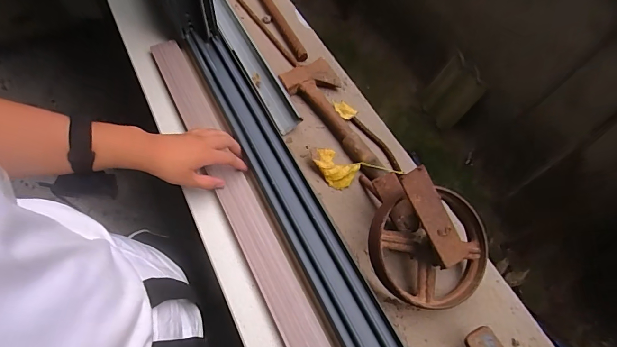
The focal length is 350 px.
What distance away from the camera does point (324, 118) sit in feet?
2.218

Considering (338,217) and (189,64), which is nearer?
(338,217)

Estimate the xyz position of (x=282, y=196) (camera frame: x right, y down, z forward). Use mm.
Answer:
(-43, 37, 570)

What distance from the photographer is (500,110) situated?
2.254m

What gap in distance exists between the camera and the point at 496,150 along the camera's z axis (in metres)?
2.312

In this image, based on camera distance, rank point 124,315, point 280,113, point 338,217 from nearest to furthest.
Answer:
point 124,315
point 338,217
point 280,113

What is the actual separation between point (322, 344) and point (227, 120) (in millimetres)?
409

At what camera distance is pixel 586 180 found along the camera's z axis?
1.861 metres

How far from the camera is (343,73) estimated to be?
75.8cm

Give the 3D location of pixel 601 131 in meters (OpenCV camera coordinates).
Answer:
(1.510, -0.217, 1.796)

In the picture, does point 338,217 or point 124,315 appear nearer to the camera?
point 124,315

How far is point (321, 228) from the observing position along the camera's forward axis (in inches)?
21.70

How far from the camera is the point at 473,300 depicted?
53.8 centimetres

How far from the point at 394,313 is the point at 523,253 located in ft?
6.561

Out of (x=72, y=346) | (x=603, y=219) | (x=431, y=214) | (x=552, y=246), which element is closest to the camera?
(x=72, y=346)

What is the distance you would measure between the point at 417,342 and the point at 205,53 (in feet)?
2.106

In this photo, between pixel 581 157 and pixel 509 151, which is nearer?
pixel 581 157

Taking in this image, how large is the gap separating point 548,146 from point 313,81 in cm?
193.7

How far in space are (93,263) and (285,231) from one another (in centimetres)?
28.3

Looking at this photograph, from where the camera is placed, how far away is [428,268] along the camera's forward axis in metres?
0.509

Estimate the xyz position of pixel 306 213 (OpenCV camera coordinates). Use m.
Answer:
(-0.003, 0.063, 0.561)

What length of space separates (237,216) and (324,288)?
17.4 cm

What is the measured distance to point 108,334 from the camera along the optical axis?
0.285m
